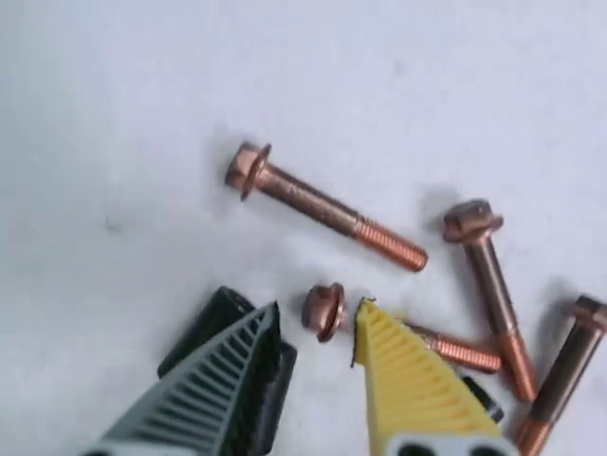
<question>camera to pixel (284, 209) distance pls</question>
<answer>12.7 centimeters</answer>
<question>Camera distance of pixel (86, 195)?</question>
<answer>12.2 centimeters</answer>
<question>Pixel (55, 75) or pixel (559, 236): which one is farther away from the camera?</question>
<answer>pixel (559, 236)</answer>
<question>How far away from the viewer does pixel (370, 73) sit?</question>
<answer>12.2 centimeters</answer>
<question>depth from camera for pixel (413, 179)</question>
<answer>12.8 centimeters</answer>
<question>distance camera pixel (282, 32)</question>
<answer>11.8 centimeters</answer>
